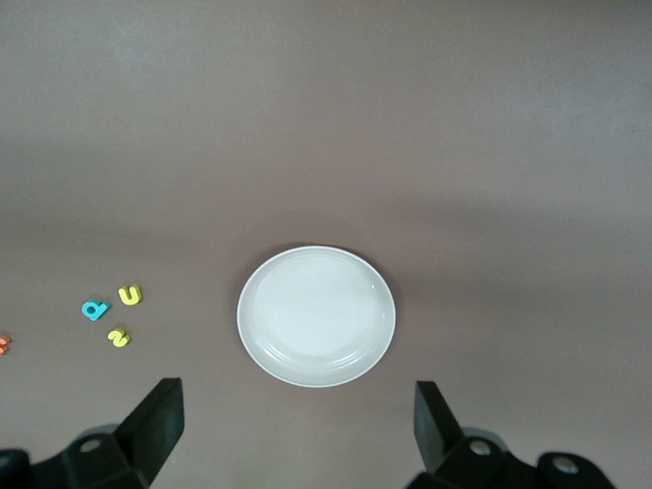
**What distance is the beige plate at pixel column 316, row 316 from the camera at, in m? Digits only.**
0.515

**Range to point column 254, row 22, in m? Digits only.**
0.416

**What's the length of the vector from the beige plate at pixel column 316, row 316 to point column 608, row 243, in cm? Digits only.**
37.8

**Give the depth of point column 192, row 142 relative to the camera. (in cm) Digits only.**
45.3

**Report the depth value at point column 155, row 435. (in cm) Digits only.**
12.5

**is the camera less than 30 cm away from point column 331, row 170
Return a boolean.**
false

